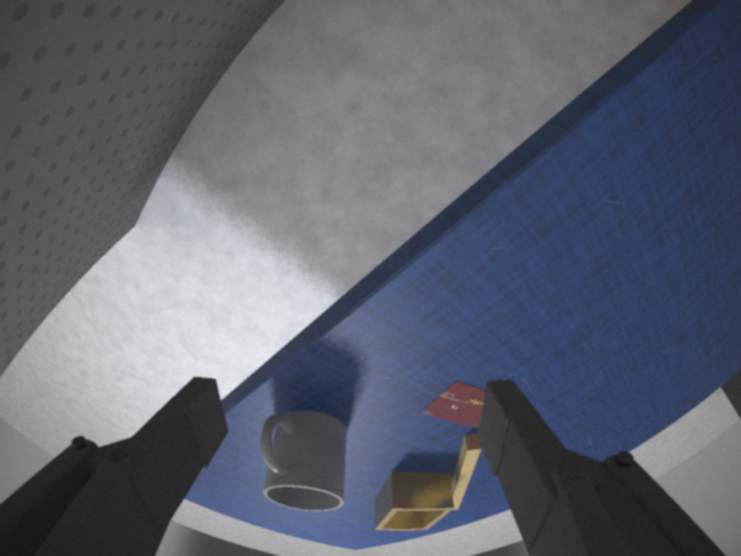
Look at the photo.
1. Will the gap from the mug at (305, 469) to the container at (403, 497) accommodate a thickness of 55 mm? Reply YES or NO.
YES
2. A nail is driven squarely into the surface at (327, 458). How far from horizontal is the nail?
0 deg
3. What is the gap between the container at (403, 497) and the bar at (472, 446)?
7 mm
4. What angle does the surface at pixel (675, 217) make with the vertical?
90 deg
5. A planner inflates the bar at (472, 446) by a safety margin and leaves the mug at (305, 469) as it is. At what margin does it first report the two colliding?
126 mm
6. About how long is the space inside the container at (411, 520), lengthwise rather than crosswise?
97 mm
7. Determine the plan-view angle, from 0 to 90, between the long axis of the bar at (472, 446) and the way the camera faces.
5 deg
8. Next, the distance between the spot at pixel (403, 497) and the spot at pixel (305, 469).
174 mm
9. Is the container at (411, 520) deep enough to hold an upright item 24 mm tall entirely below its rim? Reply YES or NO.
YES
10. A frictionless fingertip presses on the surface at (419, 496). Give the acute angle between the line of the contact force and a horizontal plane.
0 deg
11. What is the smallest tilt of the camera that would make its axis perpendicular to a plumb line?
55 deg
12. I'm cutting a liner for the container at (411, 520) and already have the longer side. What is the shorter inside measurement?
62 mm
